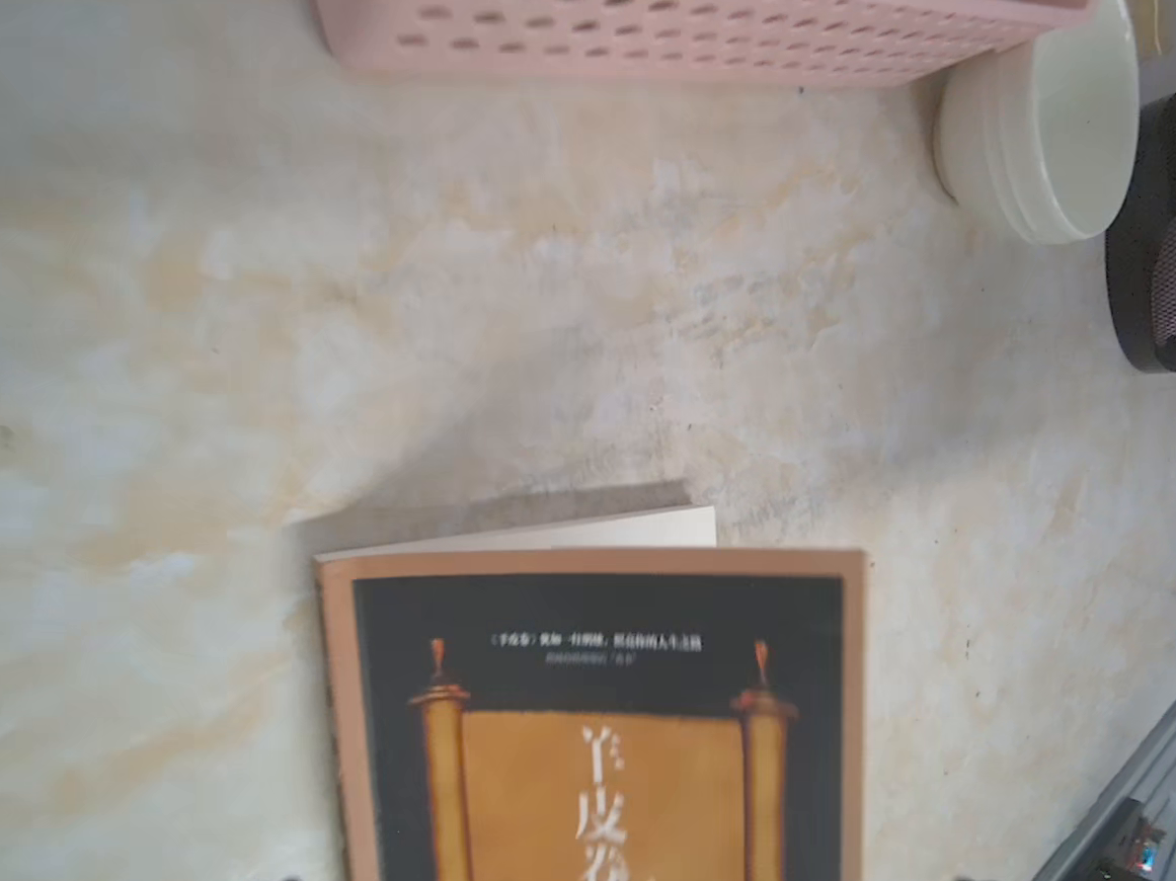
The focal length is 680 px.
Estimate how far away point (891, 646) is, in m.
0.359
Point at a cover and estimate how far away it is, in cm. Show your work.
Position in the image: (600, 712)
Opposite edges: (346, 819), (858, 819)
Apparent size = 858 − 346 = 512 px
Physical size ≈ 14.3 cm
Depth = focal length × physical size ÷ apparent size = 680 × 14.3 ÷ 512 = 19.0 cm
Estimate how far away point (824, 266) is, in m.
0.306
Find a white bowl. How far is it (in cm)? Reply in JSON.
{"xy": [992, 163], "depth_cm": 30.3}
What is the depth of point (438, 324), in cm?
20.9
